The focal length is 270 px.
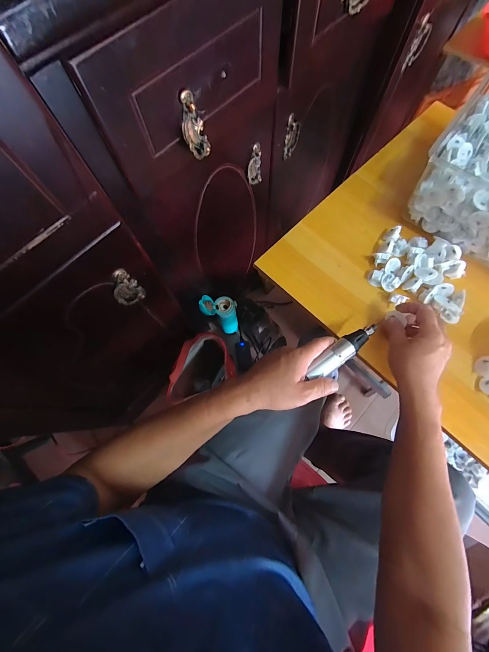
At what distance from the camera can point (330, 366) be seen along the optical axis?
379 mm

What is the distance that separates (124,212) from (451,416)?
1.969 ft

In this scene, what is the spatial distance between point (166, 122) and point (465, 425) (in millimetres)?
608

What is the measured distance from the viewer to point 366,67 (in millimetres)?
558

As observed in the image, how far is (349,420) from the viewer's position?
0.85m

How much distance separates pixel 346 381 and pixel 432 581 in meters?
0.66

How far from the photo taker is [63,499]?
0.879ft

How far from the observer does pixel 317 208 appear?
52.7 cm

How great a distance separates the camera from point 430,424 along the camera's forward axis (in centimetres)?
33.1

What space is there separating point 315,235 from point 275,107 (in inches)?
8.84

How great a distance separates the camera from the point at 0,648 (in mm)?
154

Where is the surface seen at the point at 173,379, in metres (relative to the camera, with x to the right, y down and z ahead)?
(-0.188, 0.142, 0.710)

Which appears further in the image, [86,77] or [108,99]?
[108,99]

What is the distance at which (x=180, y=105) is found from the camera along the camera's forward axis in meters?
0.32

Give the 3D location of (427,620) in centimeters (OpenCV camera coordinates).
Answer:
(17.3, 27.9, 25.3)

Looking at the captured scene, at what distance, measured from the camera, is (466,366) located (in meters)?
0.44

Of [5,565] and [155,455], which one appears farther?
[155,455]

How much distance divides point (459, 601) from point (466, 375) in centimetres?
30.0

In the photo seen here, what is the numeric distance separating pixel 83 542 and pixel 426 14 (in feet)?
3.23

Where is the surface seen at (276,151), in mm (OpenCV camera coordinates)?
(66, -359, 551)

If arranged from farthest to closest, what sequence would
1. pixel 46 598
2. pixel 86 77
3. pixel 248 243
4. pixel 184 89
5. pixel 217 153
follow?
pixel 248 243, pixel 217 153, pixel 184 89, pixel 86 77, pixel 46 598

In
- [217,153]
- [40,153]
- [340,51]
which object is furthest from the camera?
[340,51]

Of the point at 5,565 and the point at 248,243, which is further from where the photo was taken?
the point at 248,243
